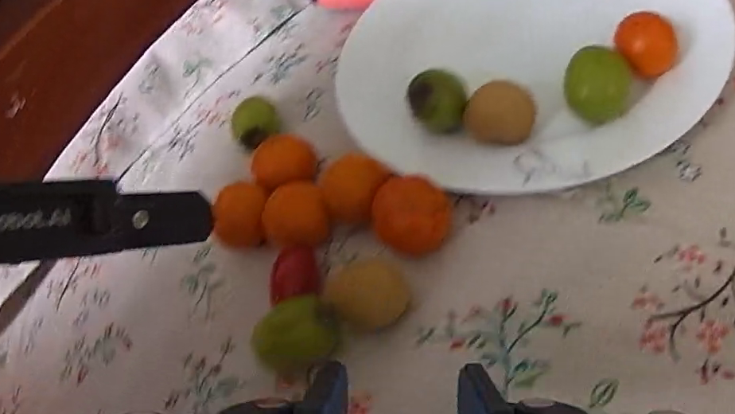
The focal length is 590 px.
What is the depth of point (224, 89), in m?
0.384
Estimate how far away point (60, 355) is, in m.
0.289
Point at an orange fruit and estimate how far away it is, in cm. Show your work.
Position in the image: (411, 210)
Opposite edges: (371, 216), (451, 216)
Size in pixels = 451 − 371 = 80 px
True size ≈ 3.1 cm
Distance from the camera = focal length × true size ÷ size in pixels = 590 × 3.1 ÷ 80 = 22.9 cm
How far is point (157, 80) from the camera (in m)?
0.389
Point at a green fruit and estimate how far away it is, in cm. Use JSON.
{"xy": [596, 77], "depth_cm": 22.6}
